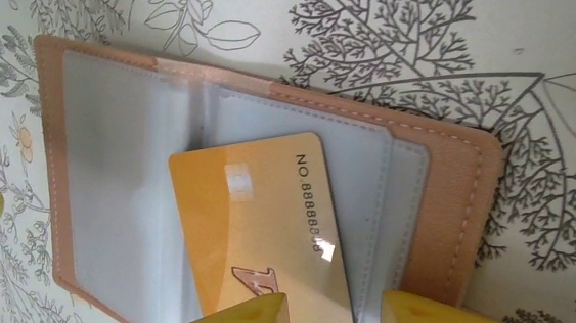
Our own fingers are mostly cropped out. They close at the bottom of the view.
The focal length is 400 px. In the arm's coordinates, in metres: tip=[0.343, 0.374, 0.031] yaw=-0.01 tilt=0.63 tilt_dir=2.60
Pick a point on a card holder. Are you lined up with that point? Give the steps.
Card holder: pixel (412, 179)
Spot straight below the gripper: (359, 291)
Error right in the picture ≈ 0.015 m
Error up in the picture ≈ 0.030 m
Picture right, in the arm's axes = (cos(yaw), sin(yaw)) = (cos(-0.01), sin(-0.01)) = (1.000, -0.010)
Picture up, in the arm's axes = (-sin(yaw), cos(yaw)) = (0.010, 1.000)
Move = error right × picture right + error up × picture up = 0.015 × (1.000, -0.010) + 0.030 × (0.010, 1.000) = (0.015, 0.030) m
New position = tip + move = (0.343, 0.374) + (0.015, 0.030) = (0.358, 0.404) m
Distance to move = √(0.015² + 0.030²) = 0.034 m
Lined up (within 0.02 m)? 0.034 ≥ 0.02, so no
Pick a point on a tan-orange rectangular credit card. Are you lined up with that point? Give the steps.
Tan-orange rectangular credit card: pixel (256, 208)
Spot straight below the gripper: (359, 291)
Error right in the picture ≈ -0.030 m
Error up in the picture ≈ 0.019 m
Picture right, in the arm's axes = (cos(yaw), sin(yaw)) = (cos(-0.01), sin(-0.01)) = (1.000, -0.010)
Picture up, in the arm's axes = (-sin(yaw), cos(yaw)) = (0.010, 1.000)
Move = error right × picture right + error up × picture up = -0.030 × (1.000, -0.010) + 0.019 × (0.010, 1.000) = (-0.030, 0.019) m
New position = tip + move = (0.343, 0.374) + (-0.030, 0.019) = (0.313, 0.393) m
Distance to move = √((-0.030)² + 0.019²) = 0.036 m
Lined up (within 0.02 m)? 0.036 ≥ 0.02, so no
